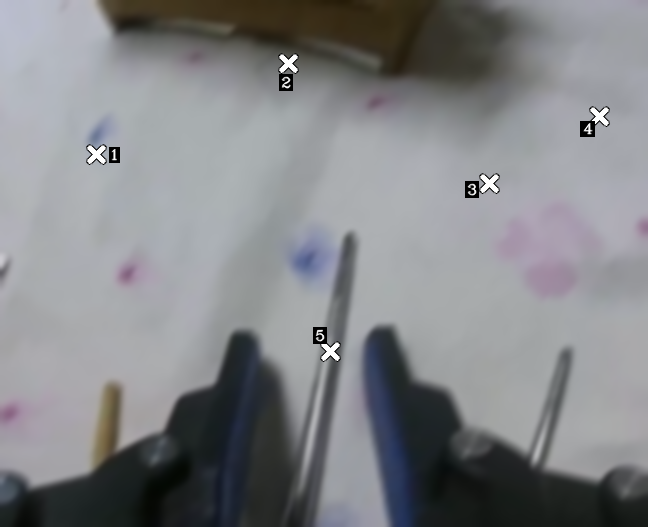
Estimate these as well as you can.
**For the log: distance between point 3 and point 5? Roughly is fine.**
It comes to 7 cm.

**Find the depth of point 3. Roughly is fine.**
The depth is 15 cm.

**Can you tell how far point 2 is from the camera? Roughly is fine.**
It's about 19 cm away.

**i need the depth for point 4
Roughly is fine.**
I'd say 16 cm.

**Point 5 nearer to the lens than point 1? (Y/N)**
Y

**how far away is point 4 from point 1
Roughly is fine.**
I get 18 cm.

